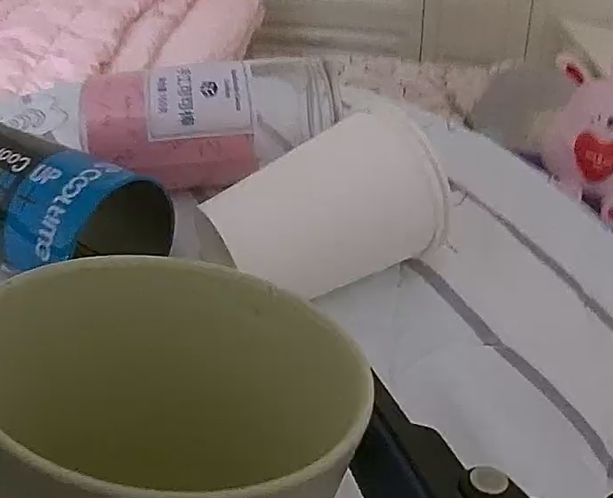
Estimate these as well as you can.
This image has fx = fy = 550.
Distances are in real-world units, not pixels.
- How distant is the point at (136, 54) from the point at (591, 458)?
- Approx. 996 millimeters.
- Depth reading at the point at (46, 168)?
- Approx. 203 millimeters.
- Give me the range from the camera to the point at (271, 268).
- Approx. 203 millimeters.
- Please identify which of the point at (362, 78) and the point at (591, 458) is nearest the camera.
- The point at (591, 458).
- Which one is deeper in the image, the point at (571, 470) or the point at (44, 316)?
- The point at (571, 470).
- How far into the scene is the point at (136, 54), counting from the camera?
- Approx. 962 millimeters.
